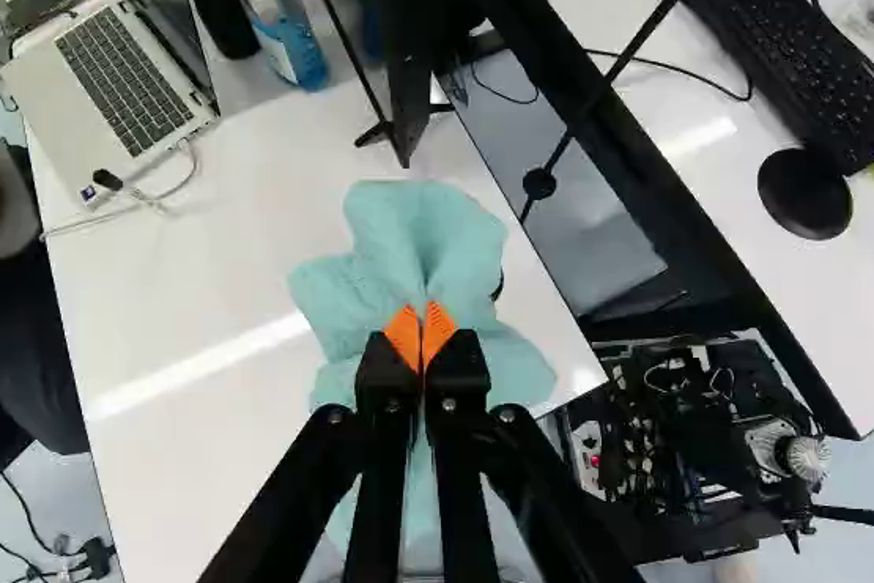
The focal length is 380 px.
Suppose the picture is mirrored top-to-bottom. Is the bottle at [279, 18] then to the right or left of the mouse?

left

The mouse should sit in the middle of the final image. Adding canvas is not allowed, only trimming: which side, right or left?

left

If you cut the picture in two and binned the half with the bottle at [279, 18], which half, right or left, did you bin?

left

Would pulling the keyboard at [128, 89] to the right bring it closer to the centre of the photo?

yes

